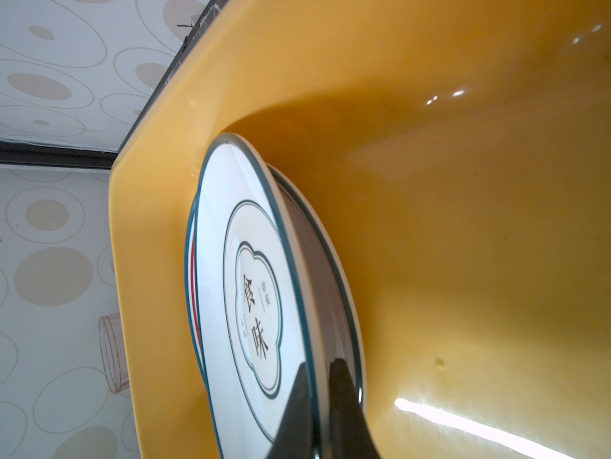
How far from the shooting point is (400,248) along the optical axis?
0.116 meters

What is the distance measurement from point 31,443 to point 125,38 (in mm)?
645

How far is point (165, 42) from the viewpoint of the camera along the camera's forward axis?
0.312m

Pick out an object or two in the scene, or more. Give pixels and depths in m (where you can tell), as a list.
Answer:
- top plate (251, 286): 0.156 m
- pink cup (112, 354)
- yellow plastic bin (473, 238): 0.094 m

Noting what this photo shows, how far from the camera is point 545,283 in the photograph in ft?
0.261

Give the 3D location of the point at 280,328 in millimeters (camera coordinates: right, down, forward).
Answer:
(-12, 47, 132)

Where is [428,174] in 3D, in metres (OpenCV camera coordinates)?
(0.052, -0.021, 0.104)

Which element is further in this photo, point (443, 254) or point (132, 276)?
point (132, 276)

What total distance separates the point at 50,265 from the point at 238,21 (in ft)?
2.179

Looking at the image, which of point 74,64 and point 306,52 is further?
point 74,64

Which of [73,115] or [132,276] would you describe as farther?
[73,115]

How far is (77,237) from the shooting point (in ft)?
1.848

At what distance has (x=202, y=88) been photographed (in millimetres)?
107

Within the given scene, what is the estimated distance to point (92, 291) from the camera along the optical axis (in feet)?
1.868

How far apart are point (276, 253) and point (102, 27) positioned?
1.101 feet

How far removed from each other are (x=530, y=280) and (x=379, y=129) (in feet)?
0.262

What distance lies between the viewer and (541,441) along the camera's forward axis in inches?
3.32

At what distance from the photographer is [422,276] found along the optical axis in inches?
4.32
